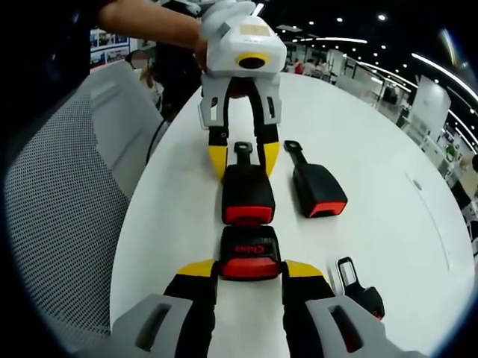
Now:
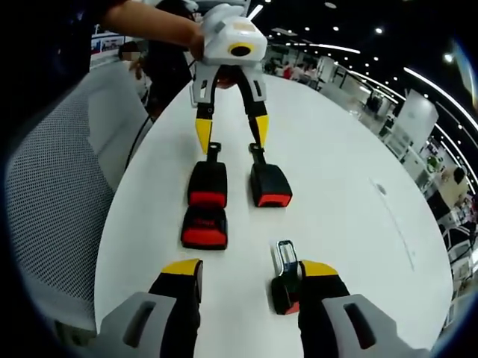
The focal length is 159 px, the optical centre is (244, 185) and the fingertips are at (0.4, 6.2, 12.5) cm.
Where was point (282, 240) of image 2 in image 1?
[341, 258]
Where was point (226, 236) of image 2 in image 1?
[280, 261]
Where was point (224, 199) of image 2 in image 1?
[270, 213]
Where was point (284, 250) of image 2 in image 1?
[343, 269]
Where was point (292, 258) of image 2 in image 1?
[352, 278]
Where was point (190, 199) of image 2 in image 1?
[226, 214]
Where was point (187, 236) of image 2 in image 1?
[230, 268]
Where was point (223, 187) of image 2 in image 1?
[268, 199]
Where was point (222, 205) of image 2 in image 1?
[268, 220]
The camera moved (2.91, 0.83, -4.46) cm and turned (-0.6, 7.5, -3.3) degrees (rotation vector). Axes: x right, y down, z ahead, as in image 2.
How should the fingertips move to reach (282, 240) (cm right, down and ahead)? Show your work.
Match in image 1: (341, 258)
Lens distortion: too large to triangulate
Estimated depth ≈ 19.5 cm
Right of the camera ≈ 5.0 cm
Down from the camera ≈ 7.2 cm
From the fingertips = (right, down, depth) − fingertips = (5.0, 7.2, 19.5) − (0.4, 6.2, 12.5) = (4.6, 1.0, 7.0) cm
Between the fingers? no
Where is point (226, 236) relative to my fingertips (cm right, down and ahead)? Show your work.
Match in image 1: (280, 261)
Lens distortion: too large to triangulate
Estimated depth ≈ 16.3 cm
Right of the camera ≈ -1.9 cm
Down from the camera ≈ 5.5 cm
From the fingertips = (right, down, depth) − fingertips = (-1.9, 5.5, 16.3) − (0.4, 6.2, 12.5) = (-2.3, -0.7, 3.8) cm
Between the fingers? no
